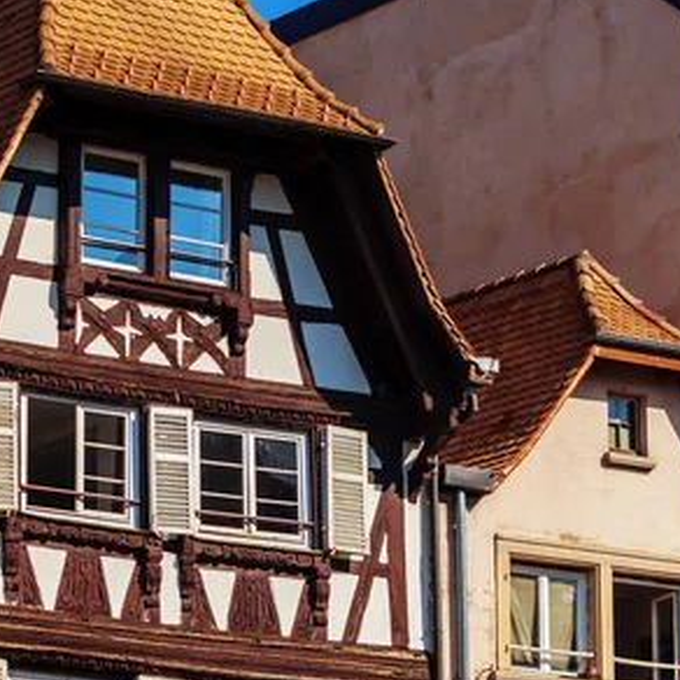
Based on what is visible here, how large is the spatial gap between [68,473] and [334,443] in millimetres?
3082

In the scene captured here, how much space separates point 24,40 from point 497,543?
24.0ft

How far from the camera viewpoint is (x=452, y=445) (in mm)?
43700

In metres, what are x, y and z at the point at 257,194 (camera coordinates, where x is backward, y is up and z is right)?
(-41.27, 1.46, -0.83)

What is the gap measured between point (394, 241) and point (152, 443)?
3420 mm

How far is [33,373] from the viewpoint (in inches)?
1543

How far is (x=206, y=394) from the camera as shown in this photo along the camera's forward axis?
40312mm

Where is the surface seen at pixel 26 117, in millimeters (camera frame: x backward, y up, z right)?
(-38884, 2103, -2961)

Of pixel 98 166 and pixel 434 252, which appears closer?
pixel 98 166

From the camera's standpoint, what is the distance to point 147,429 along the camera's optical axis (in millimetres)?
39844

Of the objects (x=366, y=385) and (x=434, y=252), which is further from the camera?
(x=434, y=252)

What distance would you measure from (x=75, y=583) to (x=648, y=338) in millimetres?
7855

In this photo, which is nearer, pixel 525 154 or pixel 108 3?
pixel 108 3

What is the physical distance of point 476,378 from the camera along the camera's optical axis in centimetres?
4148

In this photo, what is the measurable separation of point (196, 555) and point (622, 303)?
6.93m

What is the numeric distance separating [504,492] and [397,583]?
6.22 ft

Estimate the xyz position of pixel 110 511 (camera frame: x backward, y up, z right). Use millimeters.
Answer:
(-39629, -1648, -2209)

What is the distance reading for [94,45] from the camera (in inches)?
1582

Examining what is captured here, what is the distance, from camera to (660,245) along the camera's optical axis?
47.0 metres

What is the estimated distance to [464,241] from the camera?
50.3 m

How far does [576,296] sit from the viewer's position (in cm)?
4410
